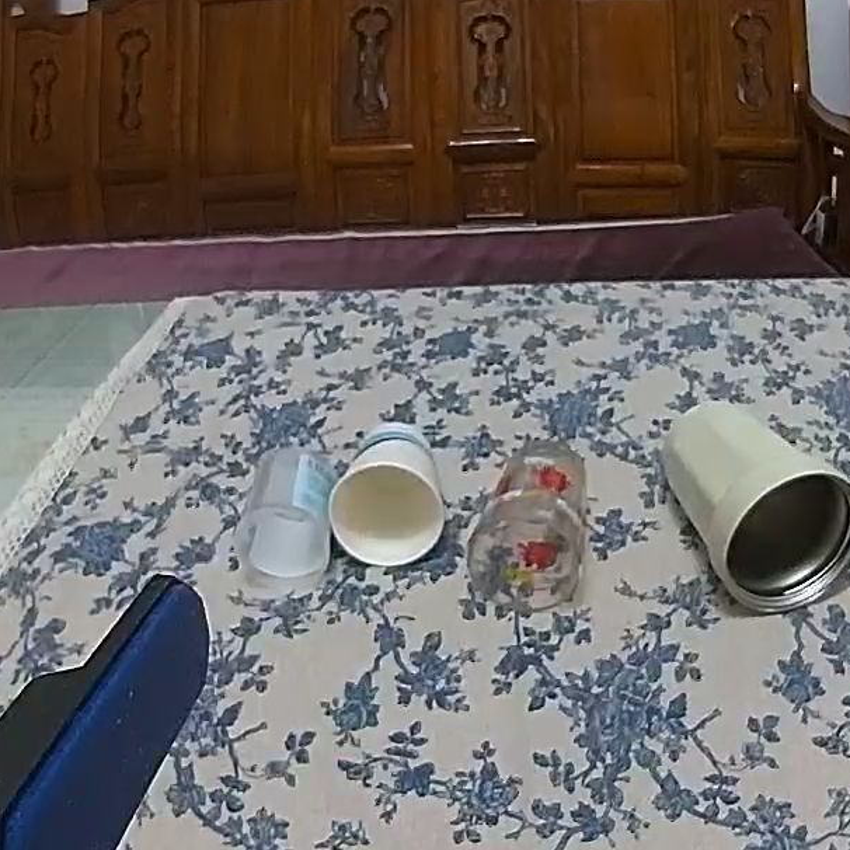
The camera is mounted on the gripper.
**In a mirrored, selfie-style preview of this shot, which way from the white paper cup at (389, 511) is the tall cream steel-lined cup at (779, 523): left or right?**
left

**Suppose this picture is shown in a mirrored, selfie-style preview. Does the white paper cup at (389, 511) appear on the right or left side of the tall cream steel-lined cup at (779, 523)?**
right

